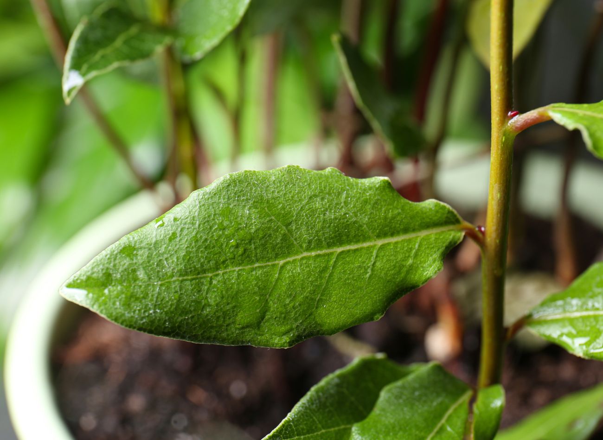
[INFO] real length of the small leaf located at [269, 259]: 0.068 m
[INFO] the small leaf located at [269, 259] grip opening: 0.030 m
